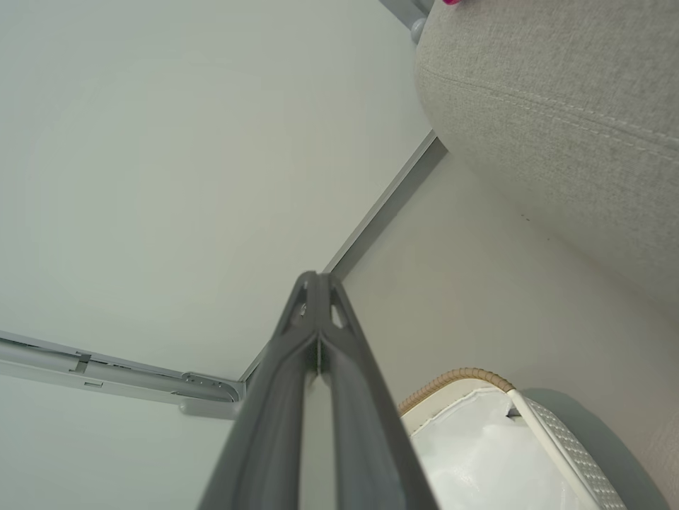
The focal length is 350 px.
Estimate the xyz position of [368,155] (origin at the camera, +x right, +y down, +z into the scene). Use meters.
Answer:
(0.057, -0.194, 0.683)

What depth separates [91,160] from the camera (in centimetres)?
55.4

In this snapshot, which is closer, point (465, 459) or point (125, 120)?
point (465, 459)

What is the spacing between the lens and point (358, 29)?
0.56 metres

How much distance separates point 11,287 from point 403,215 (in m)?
0.84

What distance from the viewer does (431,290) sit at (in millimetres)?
645

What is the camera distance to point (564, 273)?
480 millimetres

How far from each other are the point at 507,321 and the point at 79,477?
2.508 ft

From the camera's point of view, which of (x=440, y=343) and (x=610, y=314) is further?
(x=440, y=343)

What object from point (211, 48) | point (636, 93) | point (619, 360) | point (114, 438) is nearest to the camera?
point (636, 93)

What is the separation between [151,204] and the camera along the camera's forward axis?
0.63 meters

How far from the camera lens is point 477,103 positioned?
27.7cm

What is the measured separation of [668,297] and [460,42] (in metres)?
0.23

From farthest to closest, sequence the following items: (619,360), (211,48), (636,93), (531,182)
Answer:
(211,48) > (619,360) > (531,182) > (636,93)

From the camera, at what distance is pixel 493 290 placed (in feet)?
1.80

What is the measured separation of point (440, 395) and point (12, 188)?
0.74m

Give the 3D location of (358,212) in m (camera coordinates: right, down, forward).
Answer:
(0.042, -0.091, 0.752)

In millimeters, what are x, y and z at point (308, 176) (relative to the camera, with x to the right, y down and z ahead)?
(-60, -153, 676)

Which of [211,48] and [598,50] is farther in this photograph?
[211,48]

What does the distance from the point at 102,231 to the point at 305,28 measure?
52.0cm

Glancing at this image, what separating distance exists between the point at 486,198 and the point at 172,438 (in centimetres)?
79.5

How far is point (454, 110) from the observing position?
12.42 inches

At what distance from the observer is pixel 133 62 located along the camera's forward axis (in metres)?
0.50
